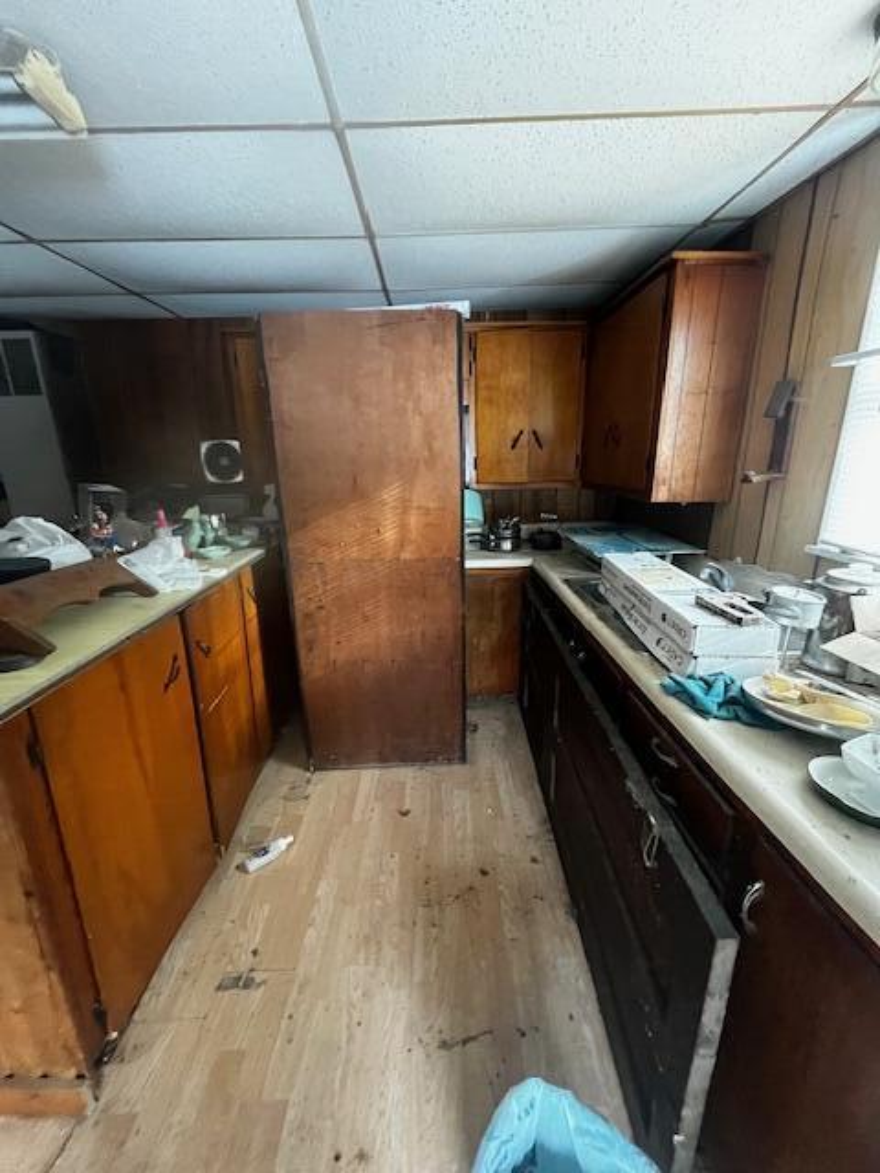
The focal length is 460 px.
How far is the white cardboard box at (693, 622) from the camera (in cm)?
100.7
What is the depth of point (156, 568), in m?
1.539
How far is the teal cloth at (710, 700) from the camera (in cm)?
88.3
